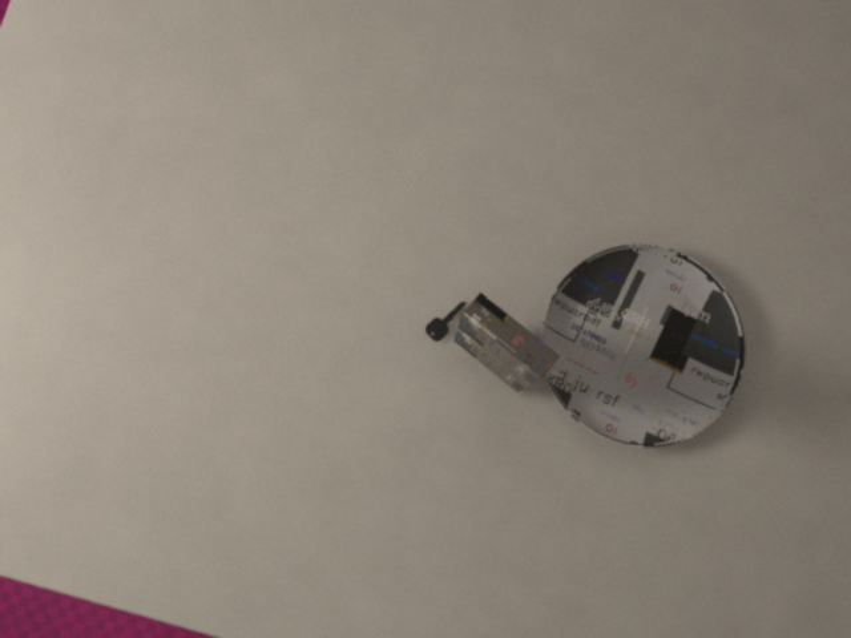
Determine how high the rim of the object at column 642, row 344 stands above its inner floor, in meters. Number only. 0.015
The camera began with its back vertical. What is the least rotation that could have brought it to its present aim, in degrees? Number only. 82
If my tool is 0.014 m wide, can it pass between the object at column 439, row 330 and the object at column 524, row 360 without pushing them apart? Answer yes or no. no
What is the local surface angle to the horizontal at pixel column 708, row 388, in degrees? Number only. 17
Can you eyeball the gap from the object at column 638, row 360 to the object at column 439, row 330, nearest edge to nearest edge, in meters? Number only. 0.072
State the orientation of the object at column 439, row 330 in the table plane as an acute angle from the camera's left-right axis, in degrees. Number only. 43
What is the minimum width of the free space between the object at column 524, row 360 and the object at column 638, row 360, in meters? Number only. 0.010
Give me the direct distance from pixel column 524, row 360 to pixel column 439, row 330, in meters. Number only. 0.177
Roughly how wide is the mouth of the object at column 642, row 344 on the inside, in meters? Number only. 0.182
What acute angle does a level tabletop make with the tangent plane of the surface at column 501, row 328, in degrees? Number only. 0
